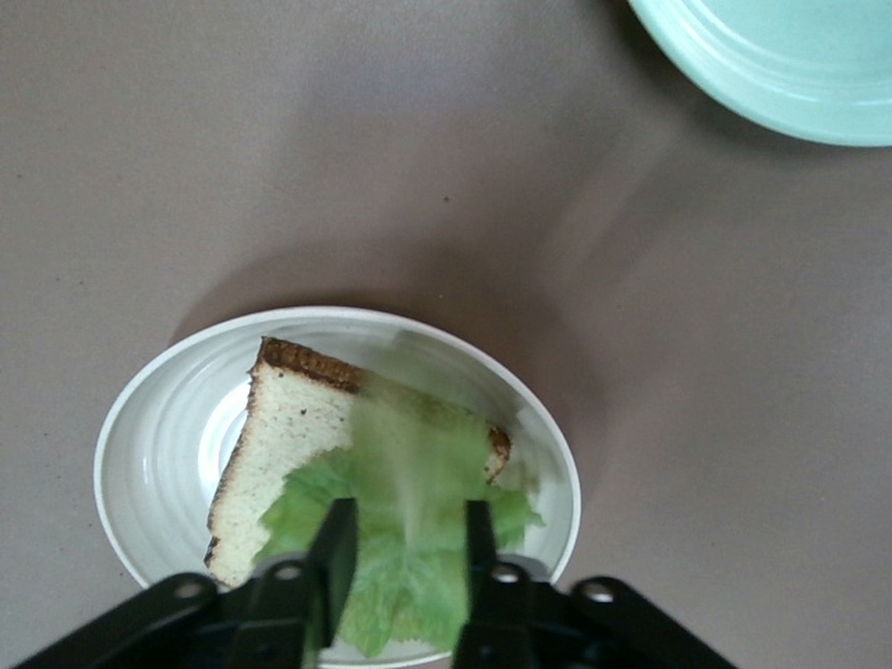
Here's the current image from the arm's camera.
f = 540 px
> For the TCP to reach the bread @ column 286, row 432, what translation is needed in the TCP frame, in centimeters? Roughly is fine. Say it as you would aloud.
Five centimetres to the left / two centimetres up / five centimetres forward
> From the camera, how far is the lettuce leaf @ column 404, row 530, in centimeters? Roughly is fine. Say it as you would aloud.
Eighteen centimetres
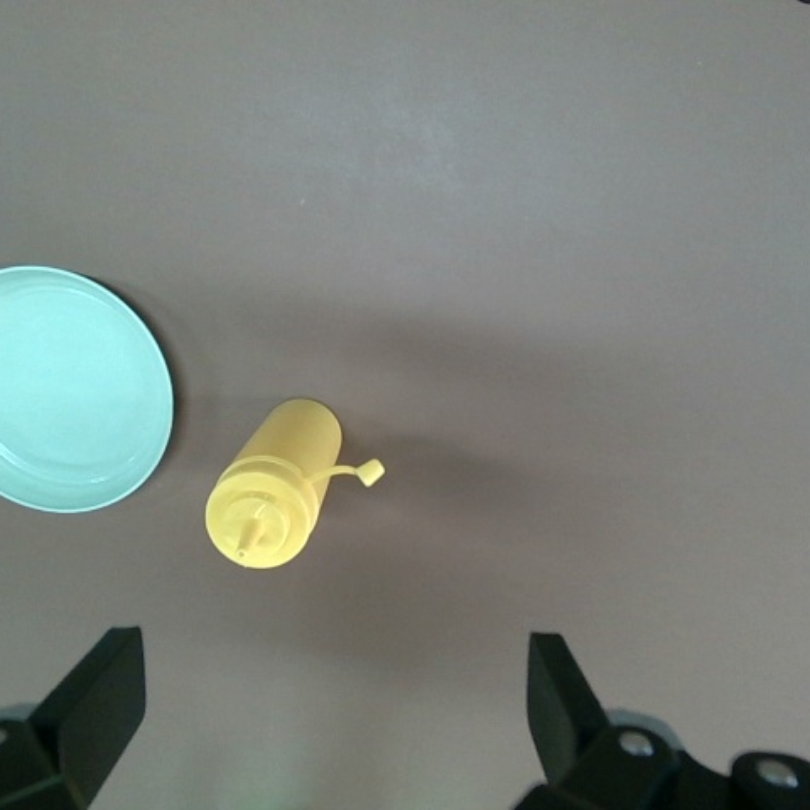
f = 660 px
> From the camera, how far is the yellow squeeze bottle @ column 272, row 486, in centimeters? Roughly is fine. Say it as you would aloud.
Thirty-seven centimetres
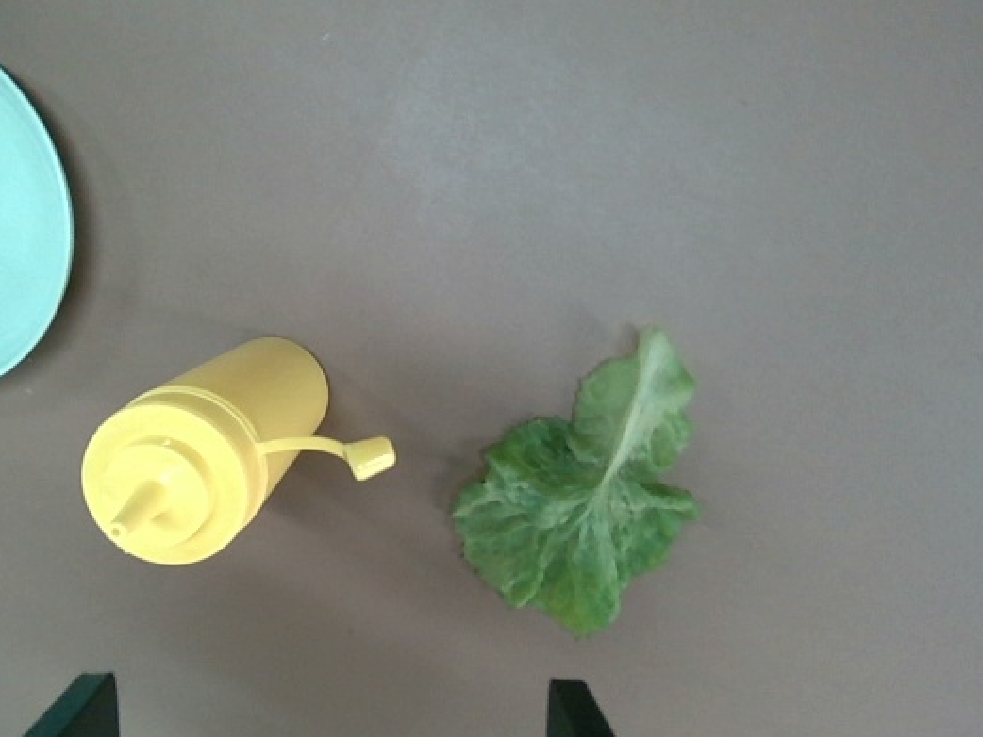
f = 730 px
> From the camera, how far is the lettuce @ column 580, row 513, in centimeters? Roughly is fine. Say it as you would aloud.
Thirty-nine centimetres
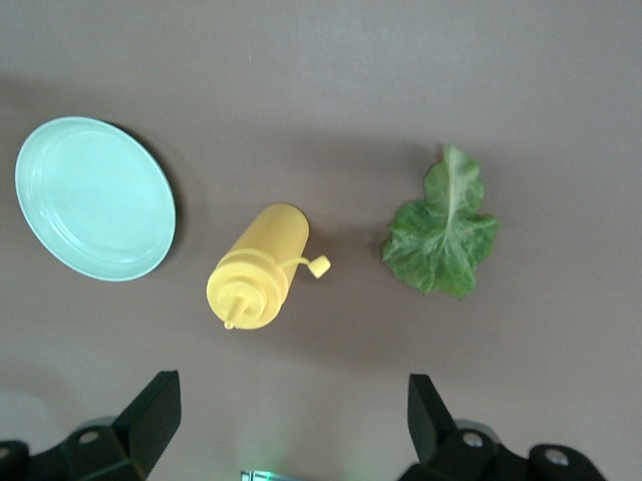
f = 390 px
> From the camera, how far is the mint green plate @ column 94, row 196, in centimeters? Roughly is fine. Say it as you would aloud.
Forty-seven centimetres
